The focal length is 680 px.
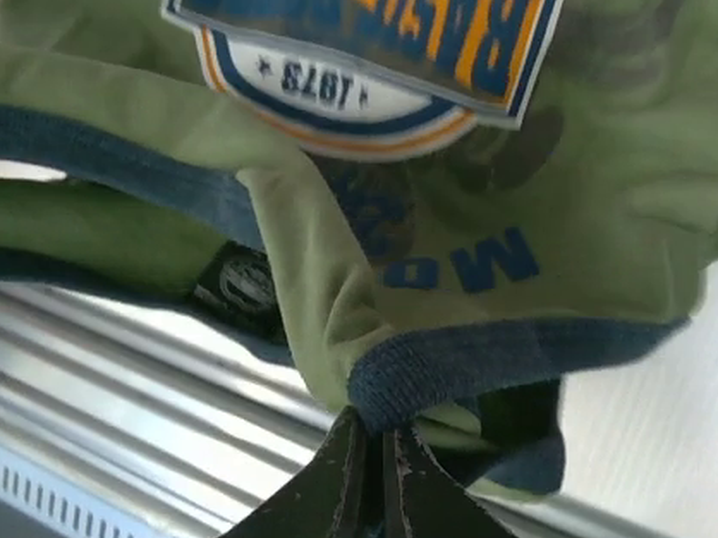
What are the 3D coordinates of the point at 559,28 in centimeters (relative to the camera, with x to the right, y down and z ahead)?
(6.6, -7.9, 22.5)

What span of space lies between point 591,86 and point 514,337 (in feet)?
0.377

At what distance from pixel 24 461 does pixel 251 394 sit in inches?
7.37

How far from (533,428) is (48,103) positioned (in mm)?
158

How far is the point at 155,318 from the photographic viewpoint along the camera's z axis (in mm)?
390

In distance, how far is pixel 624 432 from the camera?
0.283 meters

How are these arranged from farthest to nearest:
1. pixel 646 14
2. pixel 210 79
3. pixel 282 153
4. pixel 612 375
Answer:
pixel 210 79, pixel 612 375, pixel 646 14, pixel 282 153

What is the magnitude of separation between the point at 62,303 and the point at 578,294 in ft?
1.063

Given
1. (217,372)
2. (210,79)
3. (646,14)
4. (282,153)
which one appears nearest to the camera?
(282,153)

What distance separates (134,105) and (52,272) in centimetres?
6.2

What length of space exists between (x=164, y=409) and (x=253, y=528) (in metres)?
0.332

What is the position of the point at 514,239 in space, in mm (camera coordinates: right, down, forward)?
(56, -10, 243)

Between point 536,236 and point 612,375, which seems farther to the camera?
point 612,375

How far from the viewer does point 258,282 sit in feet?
0.725

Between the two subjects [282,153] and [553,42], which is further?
[553,42]

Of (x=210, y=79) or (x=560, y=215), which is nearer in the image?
(x=560, y=215)

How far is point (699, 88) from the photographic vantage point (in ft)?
0.713

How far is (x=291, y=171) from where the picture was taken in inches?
6.86

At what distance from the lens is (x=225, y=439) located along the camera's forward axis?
374 millimetres

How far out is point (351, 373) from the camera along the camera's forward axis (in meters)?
0.133

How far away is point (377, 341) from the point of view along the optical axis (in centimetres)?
13.8

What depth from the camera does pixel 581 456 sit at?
292mm

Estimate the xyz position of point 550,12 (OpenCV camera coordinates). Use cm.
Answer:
(6.3, -8.4, 22.4)
